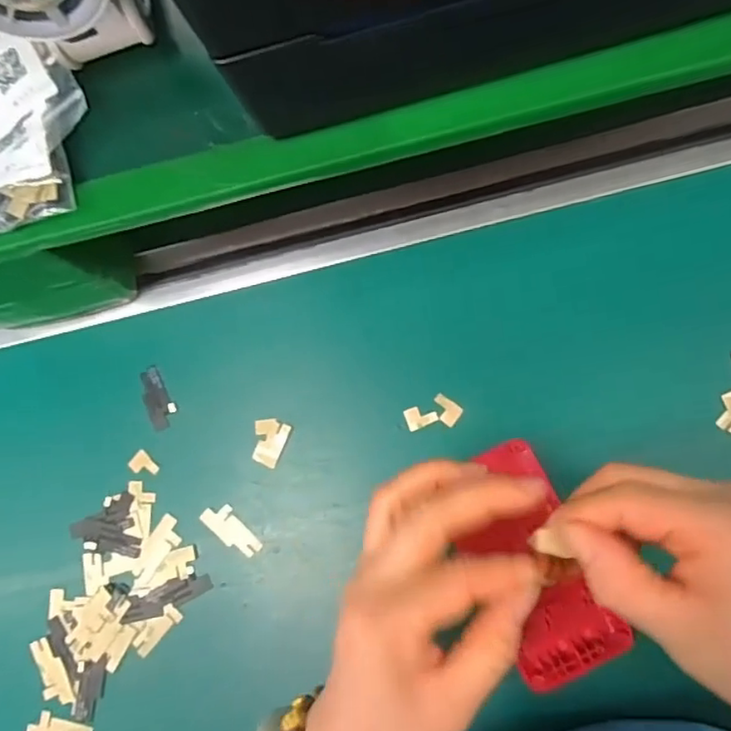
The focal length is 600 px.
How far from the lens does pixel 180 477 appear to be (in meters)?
0.384

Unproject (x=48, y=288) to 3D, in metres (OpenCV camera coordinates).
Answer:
(-0.184, -0.045, 0.367)

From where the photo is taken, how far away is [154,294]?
39.7 centimetres

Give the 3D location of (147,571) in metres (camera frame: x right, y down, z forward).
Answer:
(-0.129, 0.124, 0.368)

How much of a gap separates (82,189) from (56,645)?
267mm

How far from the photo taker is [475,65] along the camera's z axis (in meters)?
0.309

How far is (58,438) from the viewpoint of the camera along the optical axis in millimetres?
795

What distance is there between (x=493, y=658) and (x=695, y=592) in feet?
0.247

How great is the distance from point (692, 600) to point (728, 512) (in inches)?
1.29

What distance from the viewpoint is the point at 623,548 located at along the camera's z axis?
0.700ft

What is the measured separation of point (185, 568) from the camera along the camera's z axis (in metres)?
0.364

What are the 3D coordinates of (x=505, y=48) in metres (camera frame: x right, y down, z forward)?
(0.073, -0.162, 0.306)

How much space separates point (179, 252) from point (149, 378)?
0.093 metres

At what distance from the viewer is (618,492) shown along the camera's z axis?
0.221 meters

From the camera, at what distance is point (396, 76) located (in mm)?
305

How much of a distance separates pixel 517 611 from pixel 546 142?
304 millimetres

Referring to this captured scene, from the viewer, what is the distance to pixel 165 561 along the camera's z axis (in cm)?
36.8

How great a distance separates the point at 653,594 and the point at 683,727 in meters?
0.137
